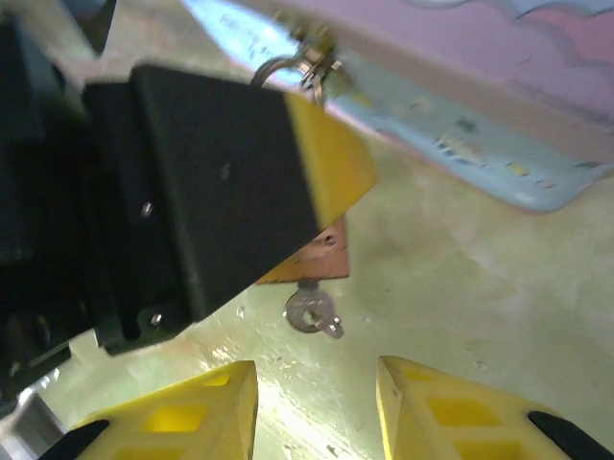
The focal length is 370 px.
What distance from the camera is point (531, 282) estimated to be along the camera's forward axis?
12.9 centimetres

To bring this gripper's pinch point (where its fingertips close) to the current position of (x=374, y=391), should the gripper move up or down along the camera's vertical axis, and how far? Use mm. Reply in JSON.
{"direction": "down", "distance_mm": 23}

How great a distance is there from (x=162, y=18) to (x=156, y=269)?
0.189 metres

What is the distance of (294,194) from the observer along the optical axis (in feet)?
0.288

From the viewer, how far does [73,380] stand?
182 mm

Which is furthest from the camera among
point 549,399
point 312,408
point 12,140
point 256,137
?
point 312,408

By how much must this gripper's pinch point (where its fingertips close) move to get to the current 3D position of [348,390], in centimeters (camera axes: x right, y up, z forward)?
(1.3, -2.4, 4.8)

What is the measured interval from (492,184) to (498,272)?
32 millimetres

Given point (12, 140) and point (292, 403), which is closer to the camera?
point (12, 140)

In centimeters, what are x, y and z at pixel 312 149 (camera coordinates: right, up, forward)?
(0.1, 1.9, 9.0)

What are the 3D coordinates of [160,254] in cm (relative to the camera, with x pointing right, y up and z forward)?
(-3.4, -0.5, 8.5)

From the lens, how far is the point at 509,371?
126mm

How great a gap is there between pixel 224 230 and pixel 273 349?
86 mm

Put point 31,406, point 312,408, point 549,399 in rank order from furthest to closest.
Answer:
point 31,406 > point 312,408 > point 549,399

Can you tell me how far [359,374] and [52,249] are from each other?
111 mm

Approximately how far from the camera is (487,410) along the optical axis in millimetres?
66

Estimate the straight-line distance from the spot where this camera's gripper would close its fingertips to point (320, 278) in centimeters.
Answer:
3.0

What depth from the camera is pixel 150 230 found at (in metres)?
0.085

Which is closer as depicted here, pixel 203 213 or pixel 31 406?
pixel 203 213

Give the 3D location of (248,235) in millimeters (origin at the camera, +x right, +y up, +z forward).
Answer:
(-14, -1, 85)

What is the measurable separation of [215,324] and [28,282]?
10.1 centimetres

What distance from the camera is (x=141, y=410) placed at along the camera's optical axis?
0.222 feet

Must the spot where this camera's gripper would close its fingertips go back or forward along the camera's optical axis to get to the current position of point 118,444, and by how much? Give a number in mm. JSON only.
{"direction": "back", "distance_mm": 34}

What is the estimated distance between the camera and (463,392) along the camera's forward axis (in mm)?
71

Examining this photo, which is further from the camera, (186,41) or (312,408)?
(186,41)

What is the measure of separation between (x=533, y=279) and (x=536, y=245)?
12 millimetres

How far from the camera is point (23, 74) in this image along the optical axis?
0.067m
